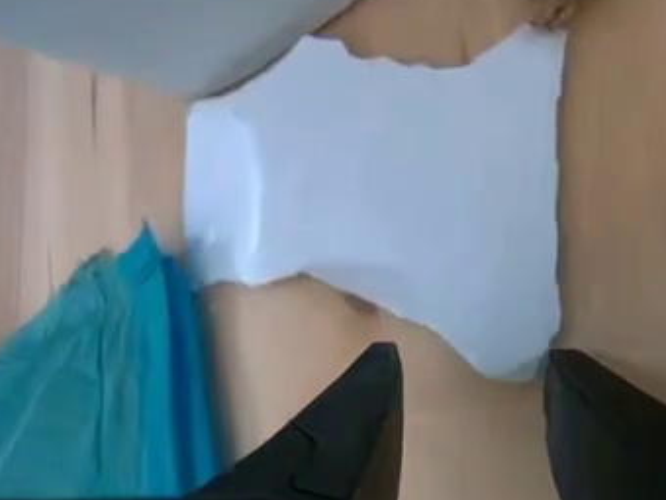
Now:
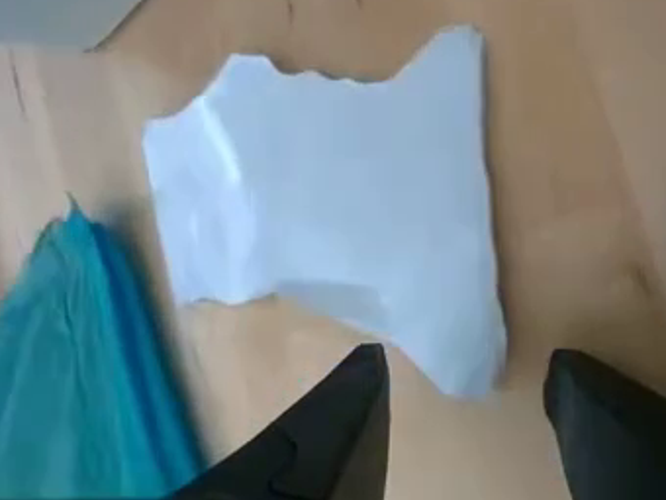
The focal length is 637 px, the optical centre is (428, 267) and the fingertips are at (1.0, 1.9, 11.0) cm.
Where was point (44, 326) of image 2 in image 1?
[67, 363]
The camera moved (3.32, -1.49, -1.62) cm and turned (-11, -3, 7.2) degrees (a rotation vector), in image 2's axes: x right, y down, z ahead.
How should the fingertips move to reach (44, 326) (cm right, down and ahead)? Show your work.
In image 1: (67, 363)
Lens distortion: small
Corrected for the turn = (67, 363) rotated by (11, 3, -7.2) degrees = (122, 280)
Shift in x = 122 - 44 = 78 px
Pixels from centre = 122 - 428 = -306 px
Depth = (focal length * move right - pixels from centre * move ahead) / shift = (637 * 3.32 - (-306) * (-1.62)) / 78 = (2114.84 - 495.72) / 78 = 1619.12 / 78 = 20.8 cm
Right of the camera: about -12.7 cm
Down from the camera: about 1.9 cm
From the fingertips = (right, down, depth) - fingertips = (-12.7, 1.9, 20.8) - (1.0, 1.9, 11.0) = (-13.7, 0.0, 9.8) cm
Between the fingers? no
